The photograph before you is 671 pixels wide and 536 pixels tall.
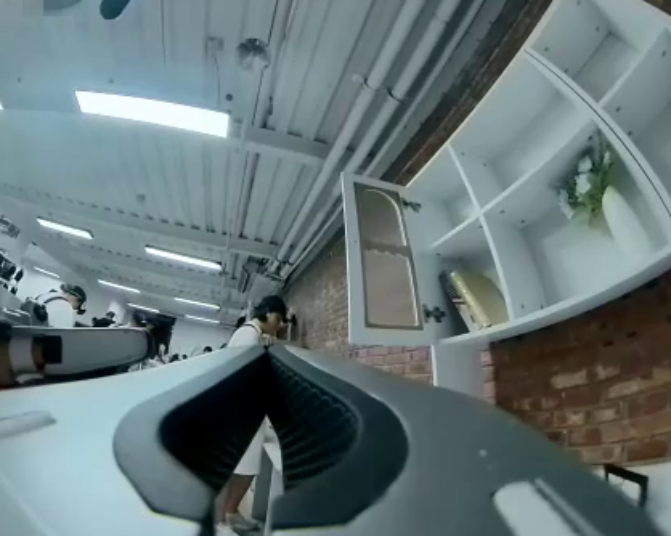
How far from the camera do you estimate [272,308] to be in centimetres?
170.7

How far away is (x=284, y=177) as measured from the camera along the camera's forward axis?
7.197 feet

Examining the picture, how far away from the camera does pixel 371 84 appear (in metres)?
1.104

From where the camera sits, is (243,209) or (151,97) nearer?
(151,97)

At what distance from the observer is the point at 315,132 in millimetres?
1770

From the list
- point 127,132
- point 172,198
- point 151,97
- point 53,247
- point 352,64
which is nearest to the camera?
point 151,97

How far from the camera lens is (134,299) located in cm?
344.1

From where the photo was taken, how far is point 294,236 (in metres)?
2.478

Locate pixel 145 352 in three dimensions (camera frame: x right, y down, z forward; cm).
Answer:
(-12.8, 6.5, 13.5)

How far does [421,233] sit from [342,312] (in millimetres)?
1238

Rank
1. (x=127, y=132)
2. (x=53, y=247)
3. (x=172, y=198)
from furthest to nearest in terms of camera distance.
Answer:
(x=53, y=247), (x=172, y=198), (x=127, y=132)

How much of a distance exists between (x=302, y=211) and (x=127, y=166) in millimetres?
1969

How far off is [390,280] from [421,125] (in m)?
1.145

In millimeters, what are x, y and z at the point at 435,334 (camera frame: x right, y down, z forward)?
(331, 219, 805)

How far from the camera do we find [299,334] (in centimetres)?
294.7

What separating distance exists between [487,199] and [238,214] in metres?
2.598

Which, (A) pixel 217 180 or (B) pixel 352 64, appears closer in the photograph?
(B) pixel 352 64

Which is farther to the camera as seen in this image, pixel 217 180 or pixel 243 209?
pixel 243 209

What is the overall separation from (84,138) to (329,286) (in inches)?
116.39

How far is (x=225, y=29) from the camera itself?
3.074 ft

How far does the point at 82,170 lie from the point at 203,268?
2.241m

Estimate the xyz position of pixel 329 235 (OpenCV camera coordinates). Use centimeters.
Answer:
(-5.3, -34.4, 255.8)

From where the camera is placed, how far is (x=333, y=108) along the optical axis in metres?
1.581
